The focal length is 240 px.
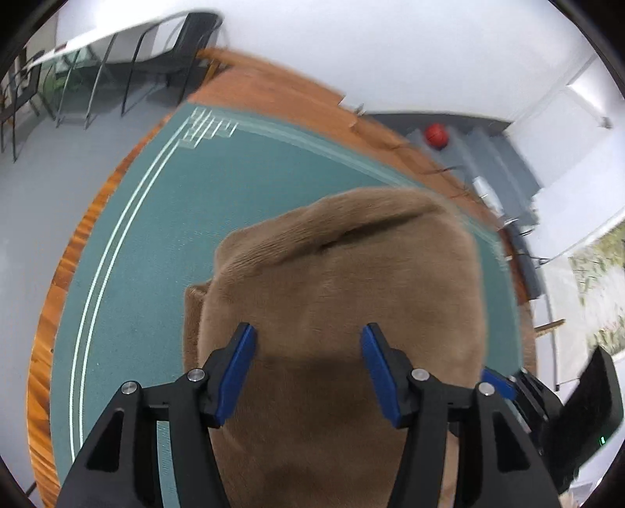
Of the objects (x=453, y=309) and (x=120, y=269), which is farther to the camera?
(x=120, y=269)

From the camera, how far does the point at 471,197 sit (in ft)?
1.727

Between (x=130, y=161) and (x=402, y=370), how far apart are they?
0.320 m

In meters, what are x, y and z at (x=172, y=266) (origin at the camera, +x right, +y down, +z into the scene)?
(-0.117, 0.000, 0.185)

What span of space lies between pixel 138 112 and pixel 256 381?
1936 millimetres

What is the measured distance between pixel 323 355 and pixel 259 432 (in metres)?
0.060

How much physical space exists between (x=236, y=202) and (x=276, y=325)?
0.517 ft

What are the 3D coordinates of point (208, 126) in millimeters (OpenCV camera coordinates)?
(-135, -190, 267)

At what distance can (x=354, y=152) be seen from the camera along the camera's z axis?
359 mm

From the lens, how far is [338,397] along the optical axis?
116mm

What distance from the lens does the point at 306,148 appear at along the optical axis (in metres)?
0.314

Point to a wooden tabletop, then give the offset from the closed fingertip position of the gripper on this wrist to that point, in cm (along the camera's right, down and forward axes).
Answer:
(274, 94), offset (-6.3, -35.8, 23.3)

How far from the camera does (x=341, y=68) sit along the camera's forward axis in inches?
48.13

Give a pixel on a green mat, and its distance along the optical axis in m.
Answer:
(164, 250), 0.187 m

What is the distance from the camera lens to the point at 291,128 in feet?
1.061

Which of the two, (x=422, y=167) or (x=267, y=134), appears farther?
(x=422, y=167)

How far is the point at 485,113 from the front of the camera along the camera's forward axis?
4.093 feet

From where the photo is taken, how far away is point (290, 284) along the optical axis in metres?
0.134

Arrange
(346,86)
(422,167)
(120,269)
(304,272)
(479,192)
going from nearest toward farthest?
(304,272), (120,269), (422,167), (479,192), (346,86)
